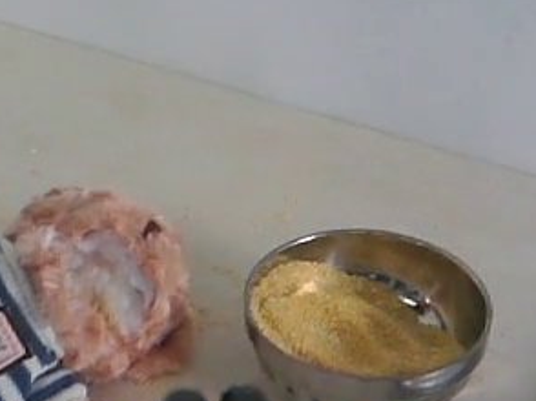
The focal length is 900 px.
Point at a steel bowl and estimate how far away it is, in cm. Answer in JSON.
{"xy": [425, 274], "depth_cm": 54.8}
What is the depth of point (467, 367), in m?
0.472
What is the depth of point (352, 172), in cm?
76.9
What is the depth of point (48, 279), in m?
0.474
